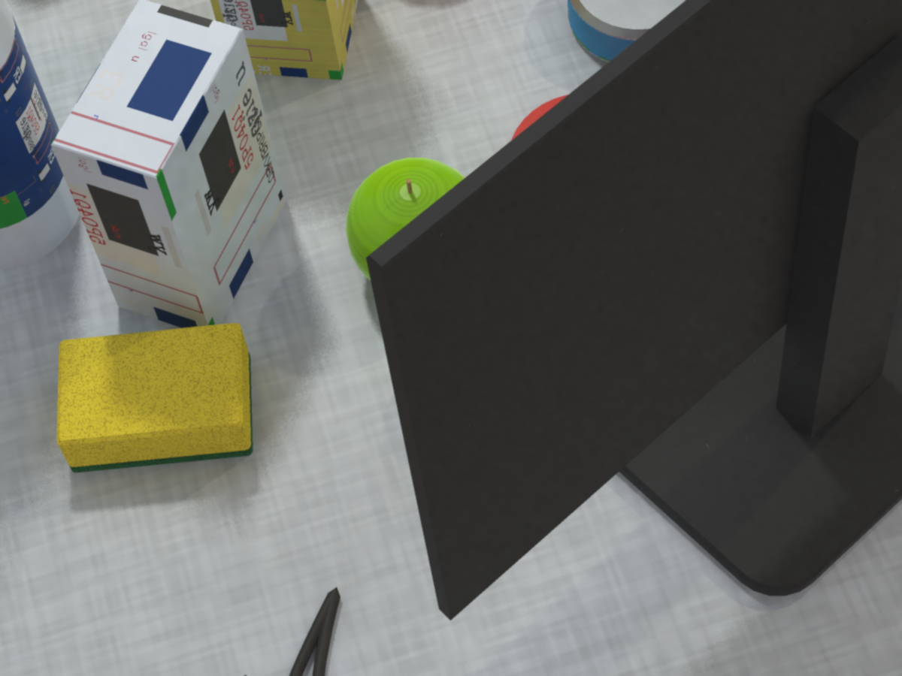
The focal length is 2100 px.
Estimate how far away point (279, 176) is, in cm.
118.9
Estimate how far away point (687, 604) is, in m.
1.071
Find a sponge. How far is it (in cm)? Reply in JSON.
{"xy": [154, 398], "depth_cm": 111.3}
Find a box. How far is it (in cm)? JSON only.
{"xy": [173, 165], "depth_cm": 104.6}
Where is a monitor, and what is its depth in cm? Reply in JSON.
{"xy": [664, 297], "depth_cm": 90.1}
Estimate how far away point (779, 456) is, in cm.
109.8
